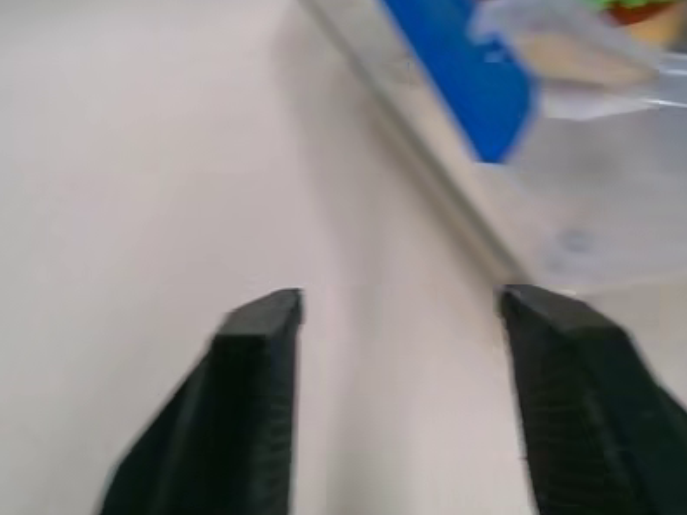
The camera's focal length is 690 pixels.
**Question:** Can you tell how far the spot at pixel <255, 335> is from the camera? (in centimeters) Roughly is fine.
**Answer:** Approx. 8cm.

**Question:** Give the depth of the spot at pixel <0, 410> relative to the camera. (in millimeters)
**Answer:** Approx. 177mm.

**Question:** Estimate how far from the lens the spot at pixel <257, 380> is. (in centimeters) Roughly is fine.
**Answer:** Approx. 7cm.

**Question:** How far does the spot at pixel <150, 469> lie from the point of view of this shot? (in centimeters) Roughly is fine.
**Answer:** Approx. 7cm.

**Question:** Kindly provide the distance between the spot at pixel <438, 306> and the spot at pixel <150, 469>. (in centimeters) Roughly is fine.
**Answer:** Approx. 14cm.

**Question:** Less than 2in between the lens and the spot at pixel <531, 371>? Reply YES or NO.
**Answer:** NO.

